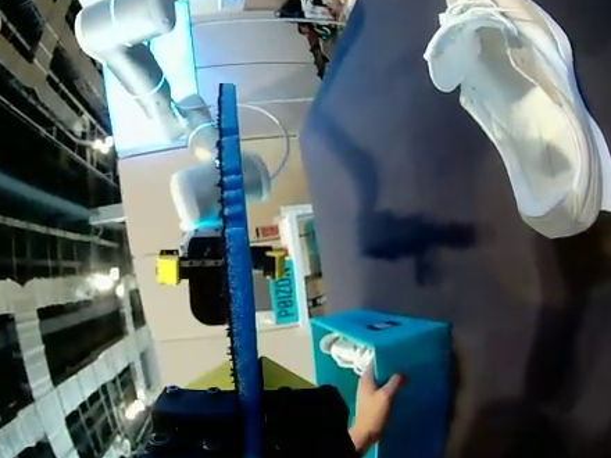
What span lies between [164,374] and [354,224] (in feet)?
7.653

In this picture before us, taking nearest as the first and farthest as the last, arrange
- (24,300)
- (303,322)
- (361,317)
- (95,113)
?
(361,317)
(303,322)
(24,300)
(95,113)

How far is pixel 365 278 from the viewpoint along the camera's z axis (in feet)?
2.305

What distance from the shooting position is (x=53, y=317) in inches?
142.37

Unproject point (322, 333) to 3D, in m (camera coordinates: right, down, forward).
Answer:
(0.050, 0.263, 0.711)

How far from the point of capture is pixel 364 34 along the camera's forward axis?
50.4 centimetres

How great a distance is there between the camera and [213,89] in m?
2.237

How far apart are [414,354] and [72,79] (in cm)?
689.6

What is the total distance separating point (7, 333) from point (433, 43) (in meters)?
5.472

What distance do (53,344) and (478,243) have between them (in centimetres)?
592.7

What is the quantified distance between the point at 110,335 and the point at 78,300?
1.380 m

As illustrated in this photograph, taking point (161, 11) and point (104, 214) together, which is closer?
point (161, 11)

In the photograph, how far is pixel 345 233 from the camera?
0.813m

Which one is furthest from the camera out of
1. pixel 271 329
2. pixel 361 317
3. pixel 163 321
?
pixel 271 329

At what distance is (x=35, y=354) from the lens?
2865 mm

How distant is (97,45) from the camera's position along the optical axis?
346 millimetres

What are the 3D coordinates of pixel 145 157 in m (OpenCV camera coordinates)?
(-1.225, -0.582, 1.998)

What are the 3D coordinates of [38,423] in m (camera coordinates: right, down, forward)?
(-4.004, 3.074, 2.314)

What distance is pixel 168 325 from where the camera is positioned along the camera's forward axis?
2160 mm

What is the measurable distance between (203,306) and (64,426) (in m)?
5.764

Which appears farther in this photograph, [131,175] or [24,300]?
[24,300]

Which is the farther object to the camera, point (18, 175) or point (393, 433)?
point (18, 175)

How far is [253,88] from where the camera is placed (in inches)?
91.77
